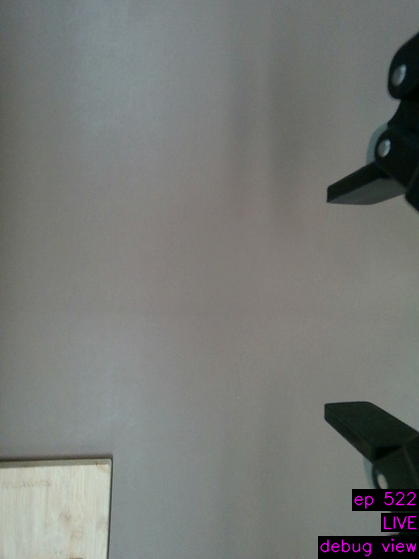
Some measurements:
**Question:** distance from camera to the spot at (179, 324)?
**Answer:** That's 55.0 cm.

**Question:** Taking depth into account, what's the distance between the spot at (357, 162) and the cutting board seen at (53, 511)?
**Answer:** Estimated: 75.4 cm.

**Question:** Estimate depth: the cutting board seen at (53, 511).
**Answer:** 51.4 cm or so.

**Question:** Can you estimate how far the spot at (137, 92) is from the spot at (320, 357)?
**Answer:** That's roughly 53.4 cm.

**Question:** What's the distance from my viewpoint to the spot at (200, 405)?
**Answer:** About 56.1 cm from the camera.

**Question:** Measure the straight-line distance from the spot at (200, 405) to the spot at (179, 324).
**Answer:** Approximately 14.0 cm.

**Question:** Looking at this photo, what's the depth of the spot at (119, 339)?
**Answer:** Around 53.5 cm.

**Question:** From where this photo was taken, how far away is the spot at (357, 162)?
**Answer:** It's about 58.9 cm away.

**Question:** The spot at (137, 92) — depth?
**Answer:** Estimated at 52.5 cm.

